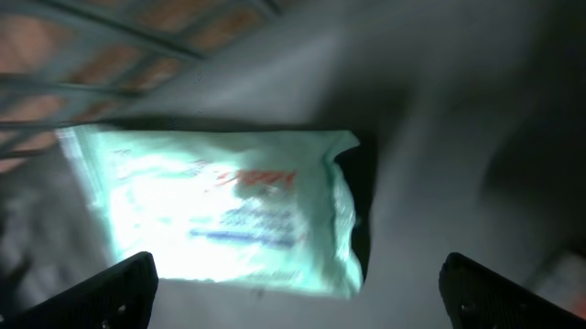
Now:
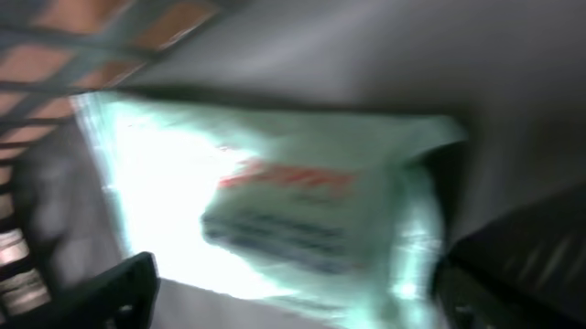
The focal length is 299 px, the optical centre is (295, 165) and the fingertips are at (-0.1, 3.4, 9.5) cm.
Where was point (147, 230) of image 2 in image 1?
[134, 237]
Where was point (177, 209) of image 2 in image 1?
[163, 215]
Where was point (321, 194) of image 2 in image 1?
[276, 188]
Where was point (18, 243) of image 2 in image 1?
out of view
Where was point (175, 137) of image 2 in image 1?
[156, 158]
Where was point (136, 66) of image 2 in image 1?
[119, 102]
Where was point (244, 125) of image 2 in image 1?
[215, 145]
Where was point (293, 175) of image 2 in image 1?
[254, 178]
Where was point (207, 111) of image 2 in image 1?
[183, 136]
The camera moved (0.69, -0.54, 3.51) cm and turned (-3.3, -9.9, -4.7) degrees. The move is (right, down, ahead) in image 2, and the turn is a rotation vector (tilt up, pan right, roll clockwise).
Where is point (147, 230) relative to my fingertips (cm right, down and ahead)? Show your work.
Same point in image 1: (134, 237)
Lens distortion: small
With the camera's turn undone = (134, 237) rotated by (3.3, 9.9, 4.7) degrees = (193, 204)
Disparity in x = 193 − 147 = 46 px
Pixels from centre = 193 − 295 = -102 px
Depth = (focal length × move right − pixels from centre × move ahead) ÷ disparity = (299 × 0.69 − (-102) × 3.51) ÷ 46 = (206.31 − (-358.02)) ÷ 46 = 564.33 ÷ 46 = 12.3 cm
Right of the camera = (x − centre x) × depth ÷ focal length = (147 − 295) × 12.3 ÷ 299 = -6.1 cm
Down from the camera = (y − centre y) × depth ÷ focal length = (230 − 165) × 12.3 ÷ 299 = 2.7 cm
From the fingertips = (right, down, depth) − fingertips = (-6.1, 2.7, 12.3) − (-0.1, 3.4, 9.5) = (-6.0, -0.7, 2.8) cm
Between the fingers? no
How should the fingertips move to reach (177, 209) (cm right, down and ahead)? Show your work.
Same point in image 1: (163, 215)
Lens distortion: small
With the camera's turn undone = (163, 215) rotated by (3.3, 9.9, 4.7) degrees = (219, 187)
Disparity in x = 219 − 177 = 42 px
Pixels from centre = 219 − 295 = -76 px
Depth = (focal length × move right − pixels from centre × move ahead) ÷ disparity = (299 × 0.69 − (-76) × 3.51) ÷ 42 = (206.31 − (-266.76)) ÷ 42 = 473.07 ÷ 42 = 11.3 cm
Right of the camera = (x − centre x) × depth ÷ focal length = (177 − 295) × 11.3 ÷ 299 = -4.5 cm
Down from the camera = (y − centre y) × depth ÷ focal length = (209 − 165) × 11.3 ÷ 299 = 1.7 cm
From the fingertips = (right, down, depth) − fingertips = (-4.5, 1.7, 11.3) − (-0.1, 3.4, 9.5) = (-4.4, -1.7, 1.8) cm
Between the fingers? no
